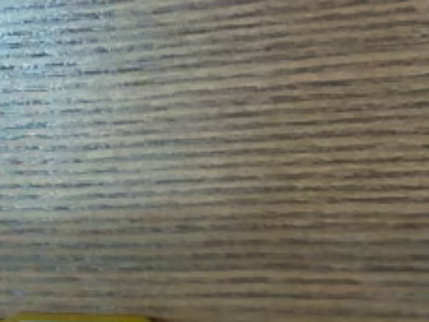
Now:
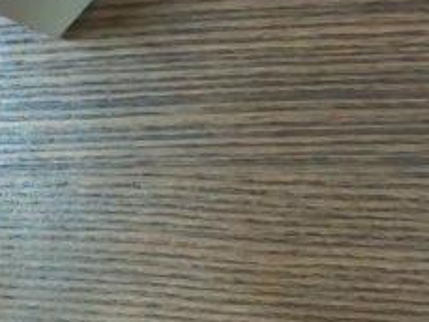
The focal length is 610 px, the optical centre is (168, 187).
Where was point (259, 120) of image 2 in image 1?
out of view
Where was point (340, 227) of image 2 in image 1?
[200, 44]
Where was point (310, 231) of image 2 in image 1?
[167, 53]
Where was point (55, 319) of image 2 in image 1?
out of view
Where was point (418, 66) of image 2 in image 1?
out of view
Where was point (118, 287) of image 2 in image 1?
out of view
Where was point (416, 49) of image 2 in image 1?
out of view
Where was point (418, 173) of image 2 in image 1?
out of view
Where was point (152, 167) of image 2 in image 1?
out of view
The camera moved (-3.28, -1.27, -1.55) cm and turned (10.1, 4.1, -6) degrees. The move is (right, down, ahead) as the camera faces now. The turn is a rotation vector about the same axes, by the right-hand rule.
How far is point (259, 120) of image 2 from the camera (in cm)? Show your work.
In image 1: out of view, so can't triangulate
Depth by eye ≈ 11.6 cm
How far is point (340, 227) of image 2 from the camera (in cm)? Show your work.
In image 1: (200, 44)
Lens distortion: small
With the camera's turn undone = (200, 44) rotated by (-10.1, -4.1, 6) degrees = (165, 156)
Parallax in x = 165 - 340 = -175 px
Pixels from centre = 165 - 168 = -3 px
Depth = (focal length × move right - pixels from centre × move ahead) / parallax = (610 × (-3.28) - (-3) × (-1.55)) / (-175) = (-2000.8 - 4.65) / (-175) = -2005.45 / (-175) = 11.5 cm
